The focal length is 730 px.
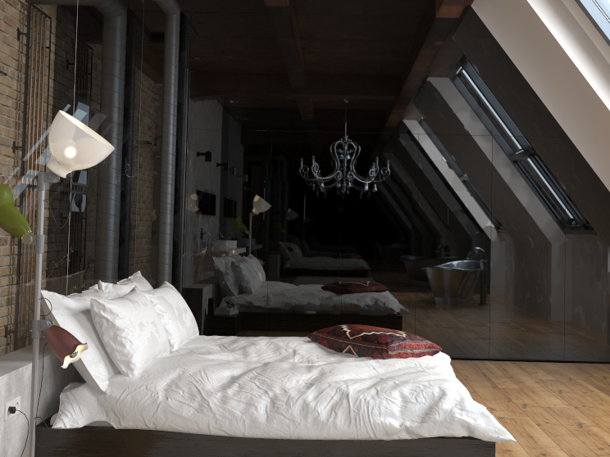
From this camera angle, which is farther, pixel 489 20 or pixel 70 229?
pixel 489 20

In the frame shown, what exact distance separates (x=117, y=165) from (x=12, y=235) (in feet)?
7.33

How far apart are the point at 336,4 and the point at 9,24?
145 inches

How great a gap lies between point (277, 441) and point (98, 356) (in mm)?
928

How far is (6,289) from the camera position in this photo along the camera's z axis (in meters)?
3.51

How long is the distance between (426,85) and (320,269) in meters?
1.91

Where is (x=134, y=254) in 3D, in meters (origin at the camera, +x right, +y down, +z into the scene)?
(-1.31, 0.20, 5.65)

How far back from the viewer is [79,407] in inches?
132

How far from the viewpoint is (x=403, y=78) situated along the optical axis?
649cm

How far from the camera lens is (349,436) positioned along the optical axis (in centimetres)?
327

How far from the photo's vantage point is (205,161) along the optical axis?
21.5 feet

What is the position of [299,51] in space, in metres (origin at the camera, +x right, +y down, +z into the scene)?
(-0.05, -1.61, 6.53)

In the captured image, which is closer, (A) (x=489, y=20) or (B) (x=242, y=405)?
(B) (x=242, y=405)

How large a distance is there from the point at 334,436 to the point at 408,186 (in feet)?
11.7

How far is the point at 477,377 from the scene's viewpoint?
18.6ft

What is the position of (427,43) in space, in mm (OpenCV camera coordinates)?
(1108, -1671, 6482)

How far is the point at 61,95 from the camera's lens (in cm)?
409

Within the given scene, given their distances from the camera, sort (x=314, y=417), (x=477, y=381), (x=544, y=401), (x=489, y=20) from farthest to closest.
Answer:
(x=489, y=20) → (x=477, y=381) → (x=544, y=401) → (x=314, y=417)

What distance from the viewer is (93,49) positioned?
459 cm

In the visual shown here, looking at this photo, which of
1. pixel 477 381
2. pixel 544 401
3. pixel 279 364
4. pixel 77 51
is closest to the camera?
pixel 279 364

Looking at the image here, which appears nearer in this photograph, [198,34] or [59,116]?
[59,116]

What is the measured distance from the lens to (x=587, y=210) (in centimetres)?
642

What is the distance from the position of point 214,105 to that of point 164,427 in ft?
12.5
